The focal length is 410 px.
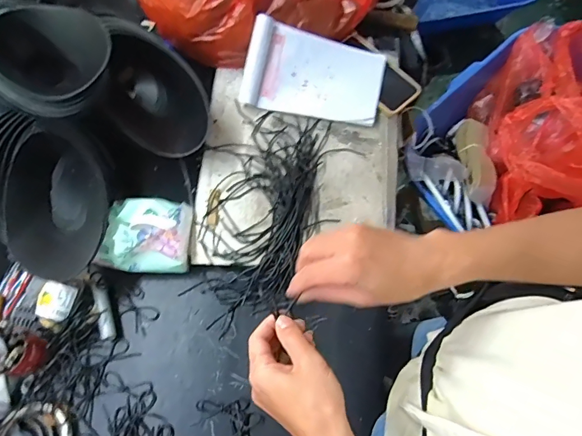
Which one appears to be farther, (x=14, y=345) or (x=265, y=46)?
(x=265, y=46)

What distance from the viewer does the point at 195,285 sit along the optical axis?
62.6cm

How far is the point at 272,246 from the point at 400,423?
29.5cm

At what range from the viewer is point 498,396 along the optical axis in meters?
0.28

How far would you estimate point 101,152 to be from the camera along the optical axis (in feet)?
1.99

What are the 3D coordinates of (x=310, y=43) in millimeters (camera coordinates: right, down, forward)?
(31, -282, 705)

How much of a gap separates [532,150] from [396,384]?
1.877 feet

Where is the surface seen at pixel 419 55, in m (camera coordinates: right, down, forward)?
(0.253, -0.318, 0.865)

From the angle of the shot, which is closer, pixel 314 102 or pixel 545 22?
pixel 314 102

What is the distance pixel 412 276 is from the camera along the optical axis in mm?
330

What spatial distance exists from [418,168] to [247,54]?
1.251ft

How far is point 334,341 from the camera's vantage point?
1.991ft

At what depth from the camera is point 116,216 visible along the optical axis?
58.7 cm

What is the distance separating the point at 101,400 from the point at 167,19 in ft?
1.93

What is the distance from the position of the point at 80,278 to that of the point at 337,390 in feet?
1.55

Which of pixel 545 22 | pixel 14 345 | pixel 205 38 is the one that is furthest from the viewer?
pixel 545 22

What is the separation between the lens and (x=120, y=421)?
0.54m

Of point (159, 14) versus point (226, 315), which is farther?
point (159, 14)

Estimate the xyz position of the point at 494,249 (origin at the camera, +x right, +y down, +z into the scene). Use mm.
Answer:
(157, 26, 326)

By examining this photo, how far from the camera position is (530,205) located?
795 millimetres

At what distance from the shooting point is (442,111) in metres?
0.93

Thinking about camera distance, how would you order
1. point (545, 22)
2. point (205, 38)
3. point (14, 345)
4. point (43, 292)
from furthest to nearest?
point (545, 22) → point (205, 38) → point (43, 292) → point (14, 345)

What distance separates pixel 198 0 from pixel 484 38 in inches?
49.05
